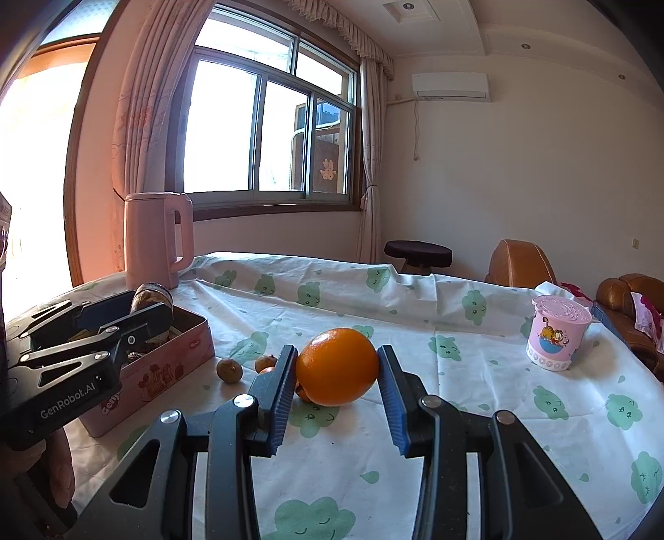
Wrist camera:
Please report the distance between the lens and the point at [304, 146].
1755 mm

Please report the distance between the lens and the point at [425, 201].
2278 mm

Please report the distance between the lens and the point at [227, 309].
394 mm

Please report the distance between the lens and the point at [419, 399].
77 mm

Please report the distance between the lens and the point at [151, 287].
144 mm

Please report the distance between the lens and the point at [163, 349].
209 mm

